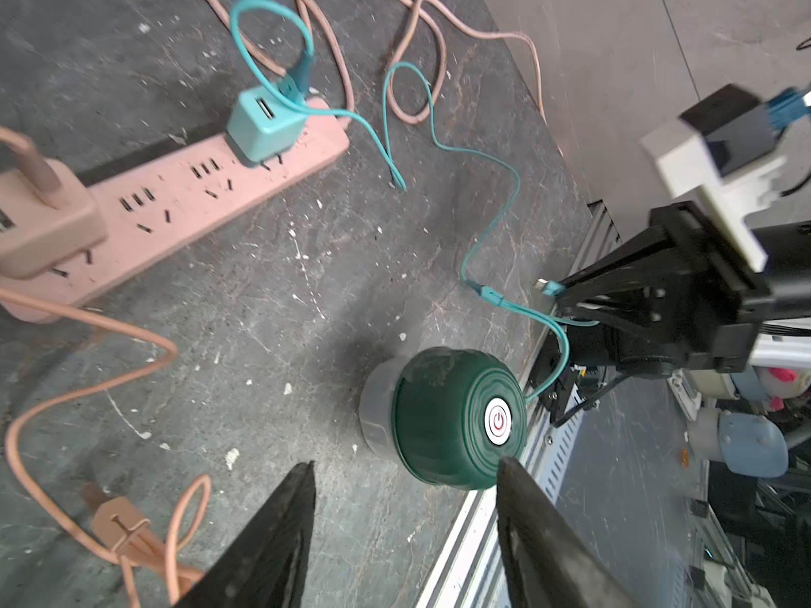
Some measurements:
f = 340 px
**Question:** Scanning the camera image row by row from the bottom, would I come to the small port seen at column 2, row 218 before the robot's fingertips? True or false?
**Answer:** false

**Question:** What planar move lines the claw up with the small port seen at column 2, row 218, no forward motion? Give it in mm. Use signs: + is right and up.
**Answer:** -153, +53

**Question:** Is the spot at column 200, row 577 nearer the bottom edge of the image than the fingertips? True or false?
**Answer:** true

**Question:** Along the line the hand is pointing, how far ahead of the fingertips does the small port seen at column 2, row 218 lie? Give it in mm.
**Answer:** 64

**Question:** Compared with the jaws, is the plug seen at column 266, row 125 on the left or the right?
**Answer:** left

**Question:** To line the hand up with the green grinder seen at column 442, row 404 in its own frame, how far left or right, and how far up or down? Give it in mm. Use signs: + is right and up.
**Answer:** +22, -61

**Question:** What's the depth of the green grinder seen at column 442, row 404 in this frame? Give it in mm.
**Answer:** 204

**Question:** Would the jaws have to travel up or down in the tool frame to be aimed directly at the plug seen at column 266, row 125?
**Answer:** up

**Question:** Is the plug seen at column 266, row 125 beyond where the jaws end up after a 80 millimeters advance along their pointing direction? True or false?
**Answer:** true

